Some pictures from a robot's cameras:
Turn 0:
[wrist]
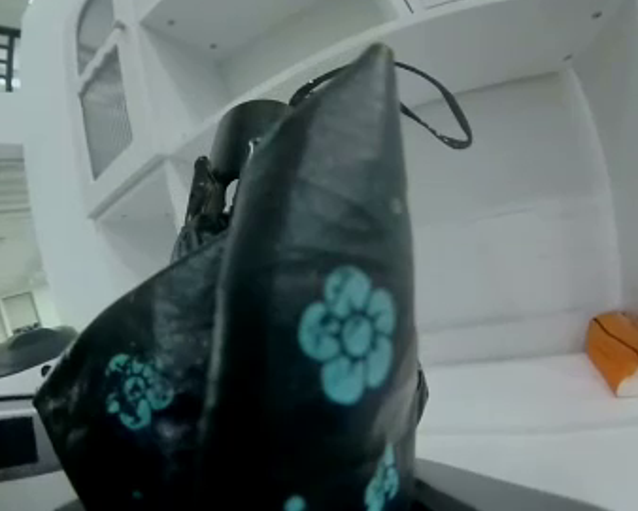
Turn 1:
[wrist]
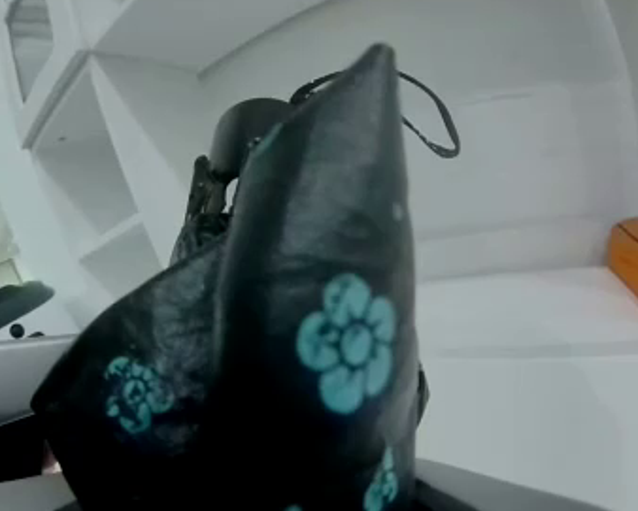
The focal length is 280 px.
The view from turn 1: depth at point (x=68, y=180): 475 mm
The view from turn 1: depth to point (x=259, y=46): 481 mm
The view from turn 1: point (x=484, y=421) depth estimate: 211 mm
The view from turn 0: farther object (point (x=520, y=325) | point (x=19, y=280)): point (x=19, y=280)
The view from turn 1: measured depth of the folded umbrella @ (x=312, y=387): 48 mm
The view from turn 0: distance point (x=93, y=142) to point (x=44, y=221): 1337 mm
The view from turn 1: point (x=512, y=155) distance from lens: 415 mm
